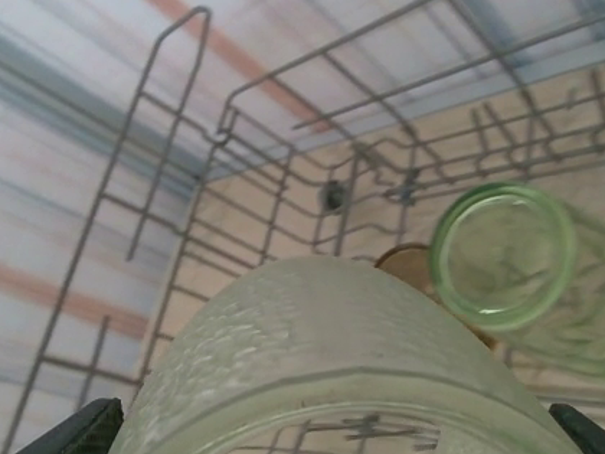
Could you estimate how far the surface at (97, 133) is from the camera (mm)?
840

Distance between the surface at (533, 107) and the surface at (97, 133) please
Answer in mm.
622

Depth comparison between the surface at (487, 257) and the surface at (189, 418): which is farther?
surface at (487, 257)

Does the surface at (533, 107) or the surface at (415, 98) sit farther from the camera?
surface at (415, 98)

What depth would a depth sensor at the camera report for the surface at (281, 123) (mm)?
745

